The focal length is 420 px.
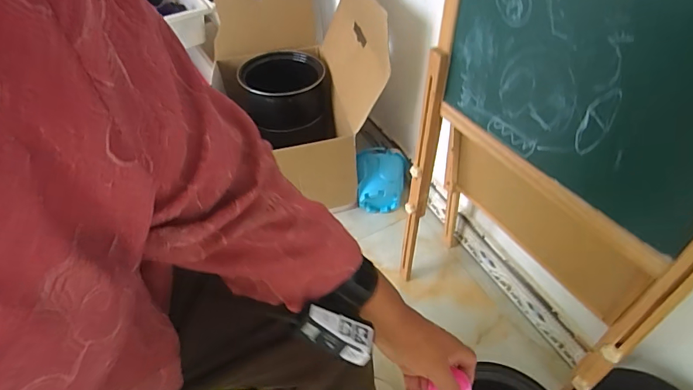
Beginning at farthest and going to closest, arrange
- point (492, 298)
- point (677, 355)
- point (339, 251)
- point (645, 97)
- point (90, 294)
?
point (492, 298) → point (677, 355) → point (645, 97) → point (339, 251) → point (90, 294)

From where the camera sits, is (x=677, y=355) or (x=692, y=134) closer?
(x=692, y=134)

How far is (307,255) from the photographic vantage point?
1.188 feet

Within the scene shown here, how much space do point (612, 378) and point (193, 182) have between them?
757 mm

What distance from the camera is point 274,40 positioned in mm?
1286

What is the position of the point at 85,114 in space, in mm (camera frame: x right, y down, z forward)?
(-98, -30, 166)

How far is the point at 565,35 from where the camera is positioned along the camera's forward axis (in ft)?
1.495

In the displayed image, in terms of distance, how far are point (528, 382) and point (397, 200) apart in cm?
60.2

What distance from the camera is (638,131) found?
0.428 meters

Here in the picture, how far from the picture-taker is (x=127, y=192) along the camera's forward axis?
21.0cm

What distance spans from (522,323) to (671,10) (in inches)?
29.80

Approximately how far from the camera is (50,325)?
202 millimetres

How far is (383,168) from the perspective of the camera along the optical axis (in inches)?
45.64

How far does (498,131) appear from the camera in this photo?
0.598 m

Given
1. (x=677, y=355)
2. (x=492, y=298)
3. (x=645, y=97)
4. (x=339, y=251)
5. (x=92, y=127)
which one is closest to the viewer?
(x=92, y=127)

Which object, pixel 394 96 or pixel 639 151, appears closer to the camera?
pixel 639 151

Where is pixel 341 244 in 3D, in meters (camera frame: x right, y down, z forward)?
(-0.003, 0.044, 0.378)

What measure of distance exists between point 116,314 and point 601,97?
49.1 centimetres

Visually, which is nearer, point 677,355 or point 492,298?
point 677,355

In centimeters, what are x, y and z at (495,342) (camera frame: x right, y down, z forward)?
(32.3, 31.7, 89.0)

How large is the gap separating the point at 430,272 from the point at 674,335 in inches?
20.53

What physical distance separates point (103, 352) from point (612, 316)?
67.9 cm

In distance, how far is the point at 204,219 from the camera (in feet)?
0.998
